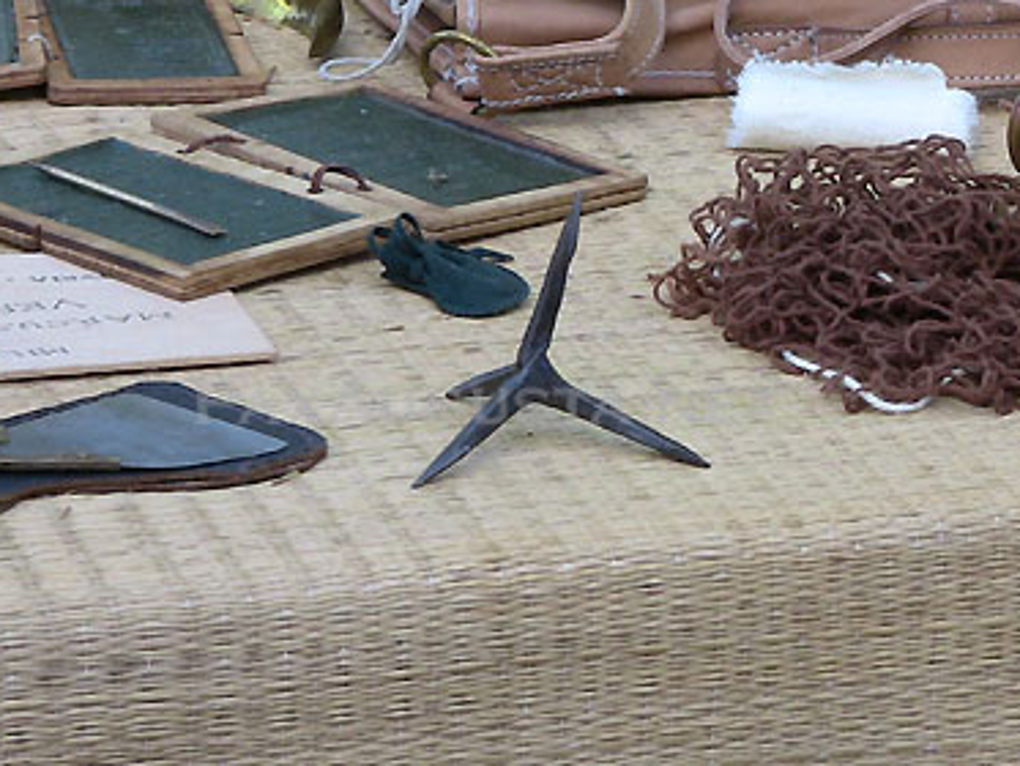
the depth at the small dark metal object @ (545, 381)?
1302 mm

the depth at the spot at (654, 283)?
1439 mm

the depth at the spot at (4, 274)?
1425 mm

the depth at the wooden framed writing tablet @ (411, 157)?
1566 mm

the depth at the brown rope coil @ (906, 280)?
1361 mm

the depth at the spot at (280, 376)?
1359 mm

